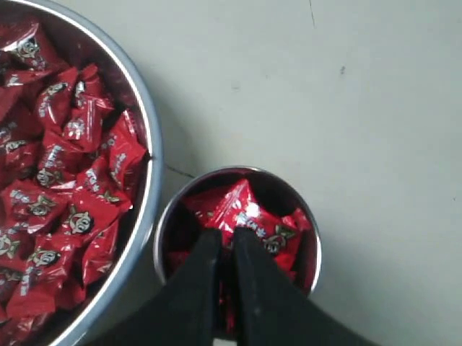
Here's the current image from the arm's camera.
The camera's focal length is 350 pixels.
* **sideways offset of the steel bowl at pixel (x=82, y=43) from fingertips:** left by 4 inches
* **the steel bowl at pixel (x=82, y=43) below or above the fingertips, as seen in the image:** above
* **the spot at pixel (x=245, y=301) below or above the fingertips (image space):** below
